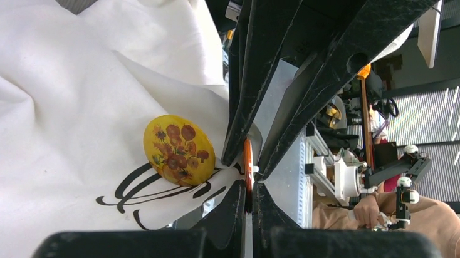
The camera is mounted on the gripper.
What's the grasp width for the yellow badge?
Approximately 42 mm.
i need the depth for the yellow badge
The yellow badge sits about 143 mm away.
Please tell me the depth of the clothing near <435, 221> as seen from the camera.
I'd say 961 mm.
